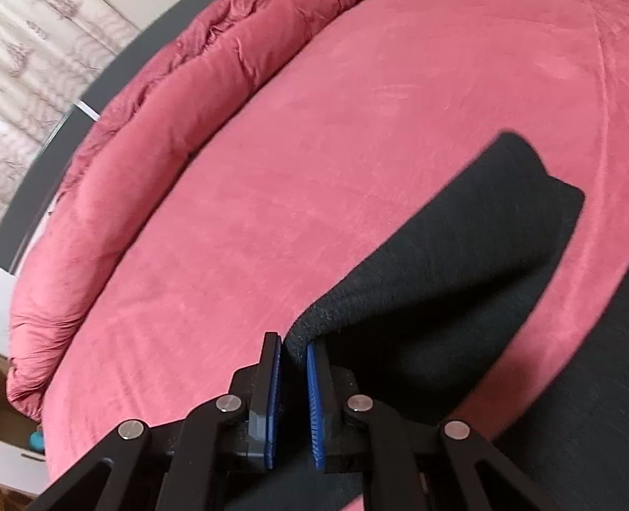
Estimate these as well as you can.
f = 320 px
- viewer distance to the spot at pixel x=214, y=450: 2.3 inches.
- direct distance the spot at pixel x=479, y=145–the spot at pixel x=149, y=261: 21.5 inches.
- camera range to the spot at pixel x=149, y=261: 20.8 inches.
